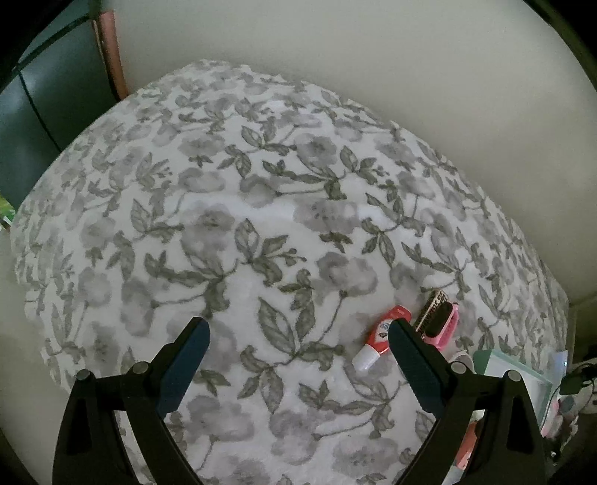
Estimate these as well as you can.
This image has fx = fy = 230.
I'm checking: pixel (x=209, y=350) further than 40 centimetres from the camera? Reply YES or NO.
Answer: NO.
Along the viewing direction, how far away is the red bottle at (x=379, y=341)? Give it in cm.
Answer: About 19.6 centimetres from the camera.
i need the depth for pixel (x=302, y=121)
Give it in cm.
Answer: Roughly 33.2 centimetres from the viewpoint.
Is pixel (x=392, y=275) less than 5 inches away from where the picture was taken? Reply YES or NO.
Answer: NO.
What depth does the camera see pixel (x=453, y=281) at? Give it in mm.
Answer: 247 millimetres, roughly.
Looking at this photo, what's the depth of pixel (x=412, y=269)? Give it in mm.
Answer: About 248 millimetres.
